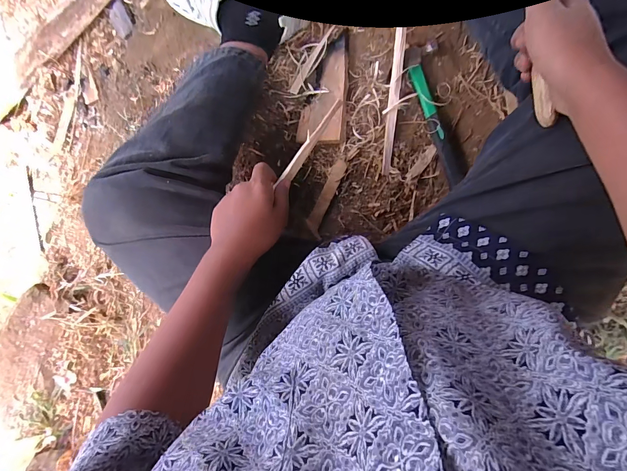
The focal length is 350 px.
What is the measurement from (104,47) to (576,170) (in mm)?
1148

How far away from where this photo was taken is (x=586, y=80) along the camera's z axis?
28.6 centimetres

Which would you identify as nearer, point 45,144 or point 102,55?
point 102,55

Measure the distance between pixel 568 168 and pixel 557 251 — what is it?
85 mm

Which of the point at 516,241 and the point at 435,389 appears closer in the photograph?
the point at 435,389

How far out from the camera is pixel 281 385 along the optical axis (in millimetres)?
256

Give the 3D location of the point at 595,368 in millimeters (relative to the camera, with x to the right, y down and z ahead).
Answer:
(148, 70, 182)

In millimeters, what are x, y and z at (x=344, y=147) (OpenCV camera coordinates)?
(55, -156, 617)

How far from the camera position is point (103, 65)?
983 mm

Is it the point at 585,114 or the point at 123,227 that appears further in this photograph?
the point at 123,227

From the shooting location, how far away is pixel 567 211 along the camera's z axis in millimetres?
341

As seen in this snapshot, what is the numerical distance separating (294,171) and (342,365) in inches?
12.21

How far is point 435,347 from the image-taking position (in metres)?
0.225

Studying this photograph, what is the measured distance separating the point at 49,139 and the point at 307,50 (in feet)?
3.238

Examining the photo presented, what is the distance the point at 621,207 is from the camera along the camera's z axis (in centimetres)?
28.3

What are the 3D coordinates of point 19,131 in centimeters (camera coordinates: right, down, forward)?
(-102.7, -36.3, 121.1)

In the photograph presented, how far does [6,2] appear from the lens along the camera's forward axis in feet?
3.595

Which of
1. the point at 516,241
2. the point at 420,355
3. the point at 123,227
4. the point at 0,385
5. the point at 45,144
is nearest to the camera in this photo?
the point at 420,355

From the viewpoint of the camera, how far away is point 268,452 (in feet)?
0.732

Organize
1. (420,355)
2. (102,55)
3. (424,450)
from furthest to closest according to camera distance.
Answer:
(102,55)
(420,355)
(424,450)

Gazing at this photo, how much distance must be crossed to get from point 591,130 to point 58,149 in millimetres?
1408

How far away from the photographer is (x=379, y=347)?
236 mm

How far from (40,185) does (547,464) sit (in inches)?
60.18
